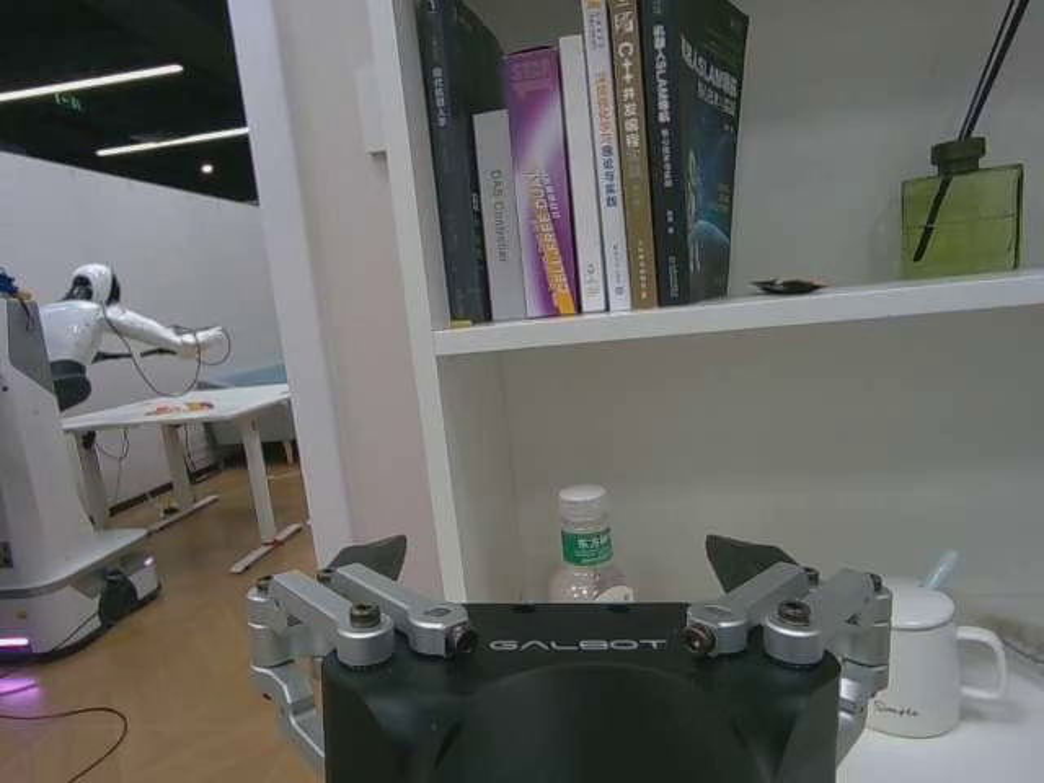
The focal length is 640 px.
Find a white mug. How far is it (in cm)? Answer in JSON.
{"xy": [919, 705], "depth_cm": 46.9}
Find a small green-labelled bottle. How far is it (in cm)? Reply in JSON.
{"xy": [963, 212], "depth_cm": 55.2}
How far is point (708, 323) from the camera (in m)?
0.436
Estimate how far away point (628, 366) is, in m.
0.682
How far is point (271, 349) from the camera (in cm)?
530.7
